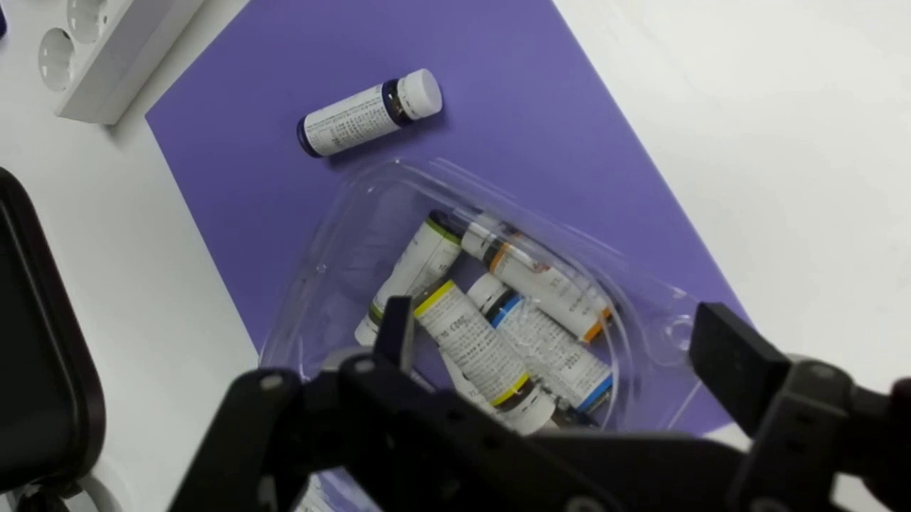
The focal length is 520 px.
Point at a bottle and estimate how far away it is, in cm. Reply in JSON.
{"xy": [403, 100], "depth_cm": 26.2}
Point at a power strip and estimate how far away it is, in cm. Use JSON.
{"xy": [109, 38], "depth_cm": 32.0}
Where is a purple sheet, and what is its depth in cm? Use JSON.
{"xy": [529, 126], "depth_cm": 25.8}
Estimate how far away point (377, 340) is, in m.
0.13
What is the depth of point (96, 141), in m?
0.39
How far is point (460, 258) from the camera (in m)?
0.27
